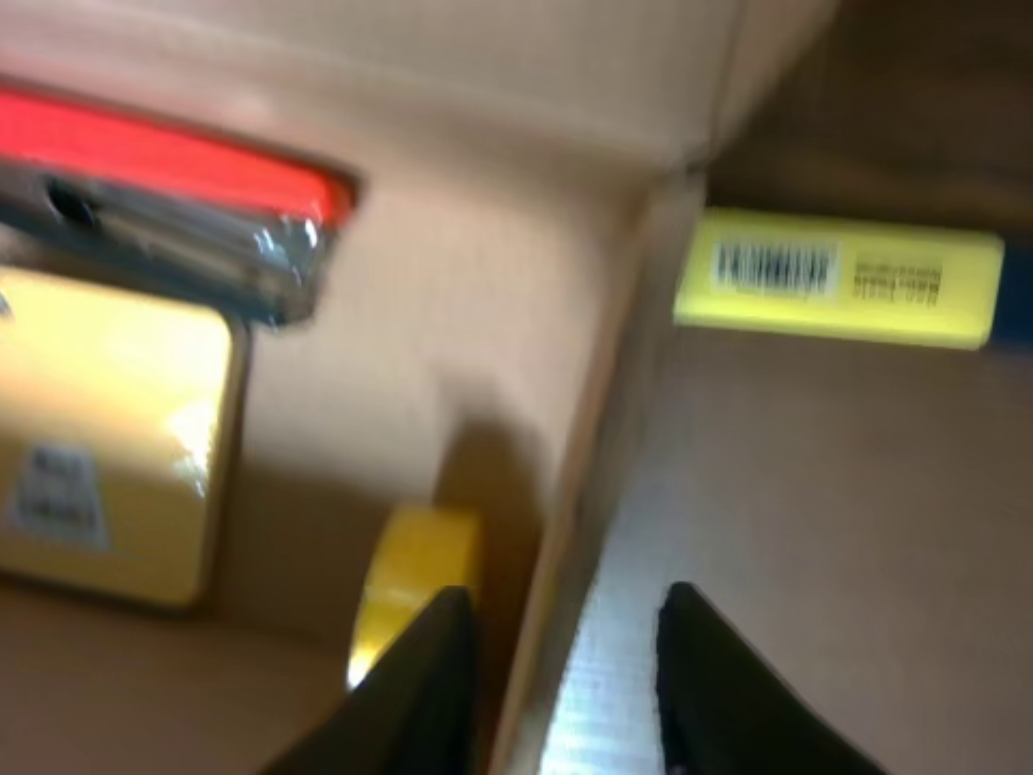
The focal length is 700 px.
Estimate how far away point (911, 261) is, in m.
0.162
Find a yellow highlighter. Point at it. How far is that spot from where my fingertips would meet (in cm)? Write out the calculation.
Where the fingertips would meet: at (558, 640), depth ≈ 9.5 cm
Yellow highlighter: at (846, 285), depth ≈ 16.4 cm
Forward = object depth − fingertip depth = 16.4 − 9.5 = 6.9 cm
Right of the fingertips ≈ 6.8 cm
Down from the fingertips ≈ -5.8 cm
Distance = √(forward² + right² + down²) = √(6.9² + 6.8² + (-5.8)²) = 11.3 cm
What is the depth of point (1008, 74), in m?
0.170
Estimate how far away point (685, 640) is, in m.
0.077
